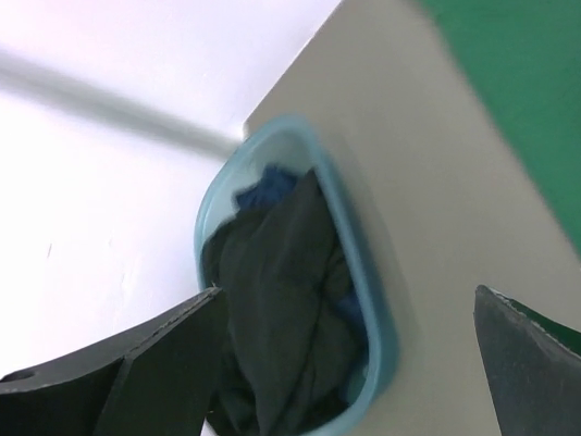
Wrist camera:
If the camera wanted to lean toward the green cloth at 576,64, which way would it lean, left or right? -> right
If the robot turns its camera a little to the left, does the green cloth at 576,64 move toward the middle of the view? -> no
